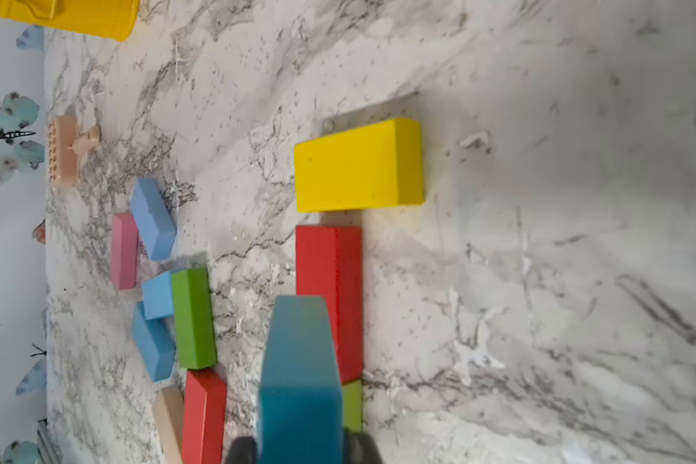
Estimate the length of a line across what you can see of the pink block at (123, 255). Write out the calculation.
Real size ~ 6.6 cm
Edges: (122, 289), (126, 212)
Apparent size = sqrt((126 - 122)**2 + (289 - 212)**2) = 77 px
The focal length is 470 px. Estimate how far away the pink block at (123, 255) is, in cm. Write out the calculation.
Distance = focal length * real size / apparent size = 470 * 6.6 / 77 = 40.3 cm
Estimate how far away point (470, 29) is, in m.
0.162
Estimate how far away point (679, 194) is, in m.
0.117
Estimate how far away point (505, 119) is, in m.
0.152
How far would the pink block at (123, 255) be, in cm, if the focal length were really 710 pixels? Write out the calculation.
Distance = focal length * real size / apparent size = 710 * 6.6 / 77 = 60.9 cm
